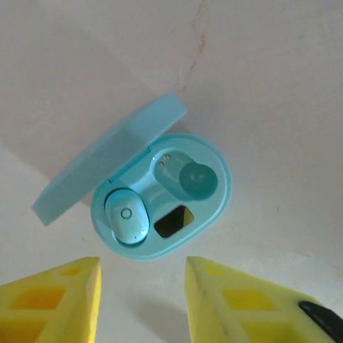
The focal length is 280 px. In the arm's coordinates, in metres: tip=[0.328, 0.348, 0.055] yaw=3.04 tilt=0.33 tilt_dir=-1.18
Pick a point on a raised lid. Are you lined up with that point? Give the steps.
Raised lid: at (105, 164)
Where the gripper would land: (150, 248)
Offset right in the picture ~ -0.008 m
Offset up in the picture ~ 0.038 m
Picture right, in the arm's axes = (cos(yaw), sin(yaw)) = (cos(3.04), sin(3.04)) = (-0.995, 0.101)
Picture up, in the arm's axes = (-sin(yaw), cos(yaw)) = (-0.101, -0.995)
Move = offset right * picture right + offset up * picture up = -0.008 * (-0.995, 0.101) + 0.038 * (-0.101, -0.995) = (0.004, -0.039) m
Target = tip + move = (0.328, 0.348) + (0.004, -0.039) = (0.332, 0.309) m
Distance to move = sqrt(0.004**2 + (-0.039)**2) = 0.039 m
Lined up (within 0.02 m)? 0.039 >= 0.02, so no
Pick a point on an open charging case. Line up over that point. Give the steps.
Open charging case: at (217, 204)
Where the gripper would land: (150, 248)
Offset right in the picture ~ 0.024 m
Offset up in the picture ~ 0.019 m
Picture right, in the arm's axes = (cos(yaw), sin(yaw)) = (cos(3.04), sin(3.04)) = (-0.995, 0.101)
Picture up, in the arm's axes = (-sin(yaw), cos(yaw)) = (-0.101, -0.995)
Move = offset right * picture right + offset up * picture up = 0.024 * (-0.995, 0.101) + 0.019 * (-0.101, -0.995) = (-0.026, -0.016) m
Target = tip + move = (0.328, 0.348) + (-0.026, -0.016) = (0.302, 0.332) m
Distance to move = sqrt((-0.026)**2 + (-0.016)**2) = 0.031 m
Lined up already (within 0.02 m)? 0.031 >= 0.02, so no
